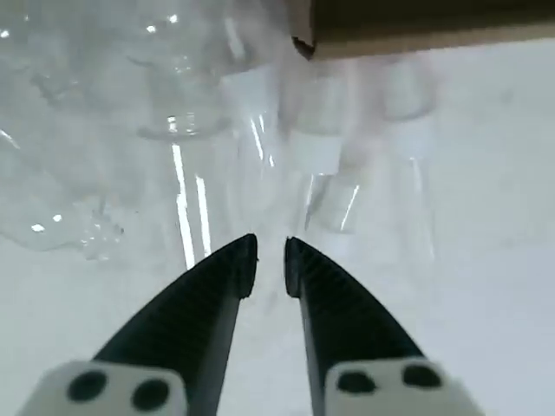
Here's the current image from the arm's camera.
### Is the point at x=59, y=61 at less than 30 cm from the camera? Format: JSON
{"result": true}

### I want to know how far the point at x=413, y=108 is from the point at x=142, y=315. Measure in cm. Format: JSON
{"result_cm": 15.2}

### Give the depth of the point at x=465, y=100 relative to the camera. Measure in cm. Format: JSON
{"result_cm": 18.9}

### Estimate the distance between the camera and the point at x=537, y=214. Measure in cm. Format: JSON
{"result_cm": 21.6}

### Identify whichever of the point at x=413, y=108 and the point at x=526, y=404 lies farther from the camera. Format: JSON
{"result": "point at x=526, y=404"}

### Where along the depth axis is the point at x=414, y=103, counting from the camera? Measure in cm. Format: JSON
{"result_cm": 18.7}

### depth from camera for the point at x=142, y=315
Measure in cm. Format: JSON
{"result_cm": 9.9}

